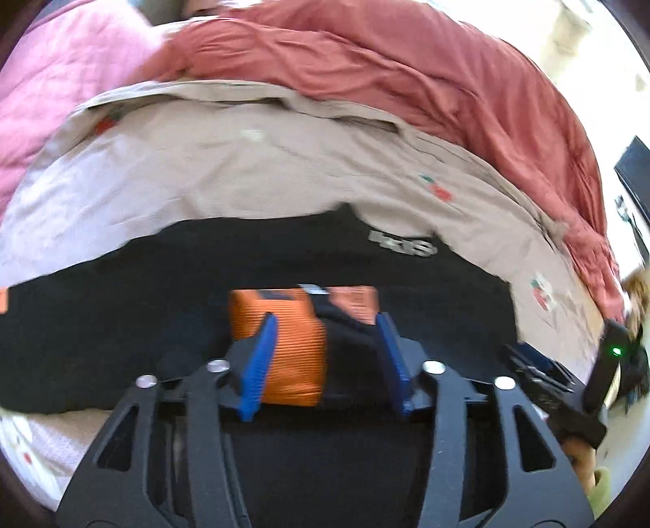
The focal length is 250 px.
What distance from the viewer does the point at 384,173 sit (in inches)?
13.73

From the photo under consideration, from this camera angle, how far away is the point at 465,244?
34.5 cm

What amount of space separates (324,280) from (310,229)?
5.5 centimetres

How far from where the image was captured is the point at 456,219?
36.6cm

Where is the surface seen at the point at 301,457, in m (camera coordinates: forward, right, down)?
(0.132, -0.016, 0.136)

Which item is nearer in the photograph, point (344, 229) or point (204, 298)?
point (204, 298)

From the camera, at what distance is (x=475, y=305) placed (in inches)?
10.67

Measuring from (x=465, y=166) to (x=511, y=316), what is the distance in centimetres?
35.1

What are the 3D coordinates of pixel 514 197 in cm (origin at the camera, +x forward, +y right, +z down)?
(48.3, 47.7, -15.6)

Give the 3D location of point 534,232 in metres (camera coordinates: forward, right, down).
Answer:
(0.490, 0.555, -0.073)

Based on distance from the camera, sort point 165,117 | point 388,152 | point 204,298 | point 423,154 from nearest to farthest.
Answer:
point 204,298, point 165,117, point 388,152, point 423,154

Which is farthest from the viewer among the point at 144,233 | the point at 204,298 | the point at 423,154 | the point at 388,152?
the point at 423,154

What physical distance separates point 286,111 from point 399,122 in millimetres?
217

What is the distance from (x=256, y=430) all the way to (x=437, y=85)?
0.658 m

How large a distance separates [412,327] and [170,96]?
45.9 cm

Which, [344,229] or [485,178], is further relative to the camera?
[485,178]

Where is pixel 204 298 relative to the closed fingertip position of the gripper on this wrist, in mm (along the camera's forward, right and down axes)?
(47, -93, -5)

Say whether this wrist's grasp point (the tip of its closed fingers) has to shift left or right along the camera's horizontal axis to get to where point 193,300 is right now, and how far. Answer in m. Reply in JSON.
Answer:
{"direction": "left", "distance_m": 0.101}

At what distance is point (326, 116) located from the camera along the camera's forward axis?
1.337ft

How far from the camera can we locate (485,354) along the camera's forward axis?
23.4 centimetres

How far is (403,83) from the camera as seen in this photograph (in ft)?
1.373

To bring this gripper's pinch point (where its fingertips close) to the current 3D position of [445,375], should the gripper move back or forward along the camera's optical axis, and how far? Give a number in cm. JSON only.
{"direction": "back", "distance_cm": 6.4}

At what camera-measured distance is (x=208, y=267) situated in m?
0.190

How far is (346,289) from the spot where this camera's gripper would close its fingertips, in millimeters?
93

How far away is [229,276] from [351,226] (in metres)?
0.137

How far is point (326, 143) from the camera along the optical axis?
0.358 meters

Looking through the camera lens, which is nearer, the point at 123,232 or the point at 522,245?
the point at 123,232
